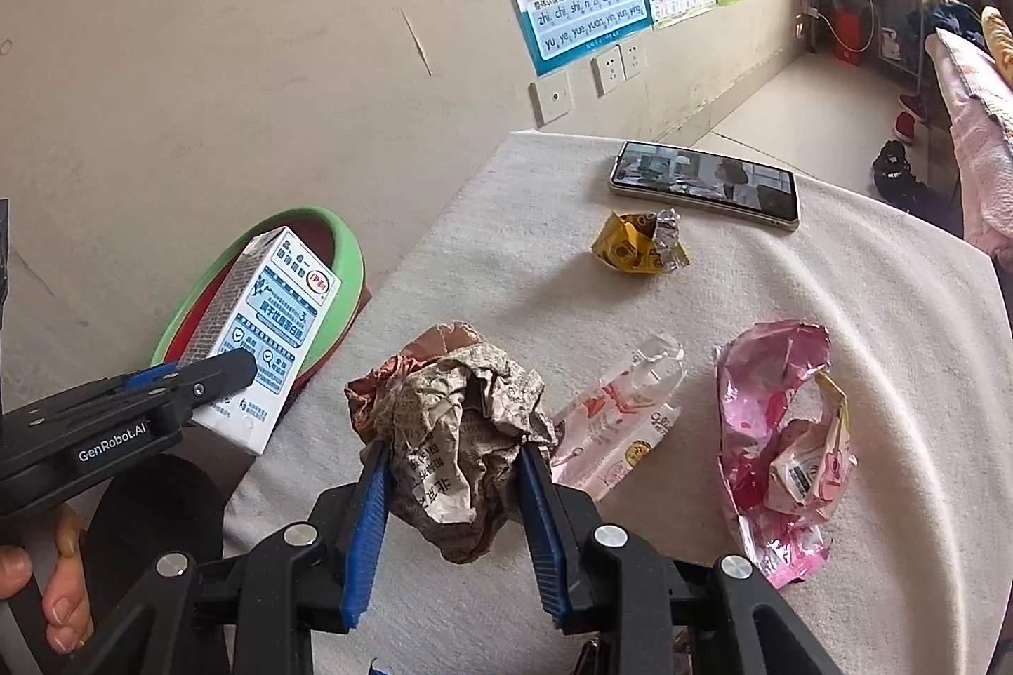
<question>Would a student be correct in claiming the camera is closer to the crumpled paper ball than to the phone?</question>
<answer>Yes.</answer>
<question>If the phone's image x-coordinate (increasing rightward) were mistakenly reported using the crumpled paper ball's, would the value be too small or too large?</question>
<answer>Too small.</answer>
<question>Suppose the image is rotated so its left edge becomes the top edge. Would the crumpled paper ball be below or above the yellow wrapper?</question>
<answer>Above.</answer>
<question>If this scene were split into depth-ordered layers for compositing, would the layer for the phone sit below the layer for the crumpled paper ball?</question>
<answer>Yes.</answer>
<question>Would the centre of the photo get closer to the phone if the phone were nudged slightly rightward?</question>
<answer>No.</answer>
